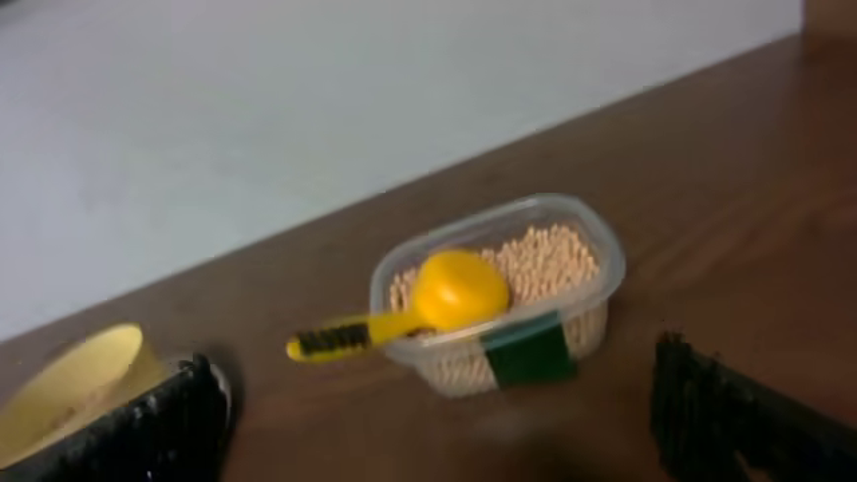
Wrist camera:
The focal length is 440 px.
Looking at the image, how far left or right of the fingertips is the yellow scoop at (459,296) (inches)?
0.8 in right
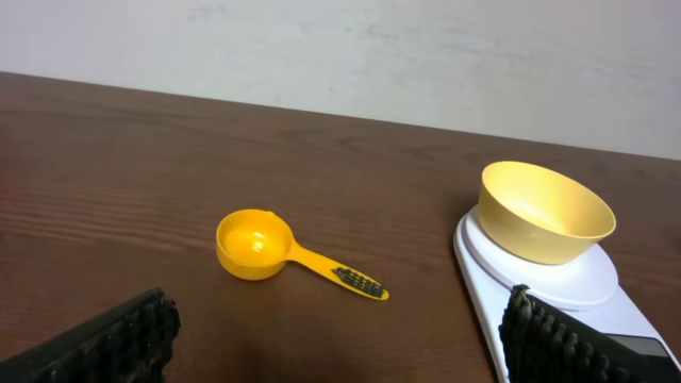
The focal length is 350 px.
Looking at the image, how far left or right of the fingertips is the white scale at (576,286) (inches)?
7.8 in right
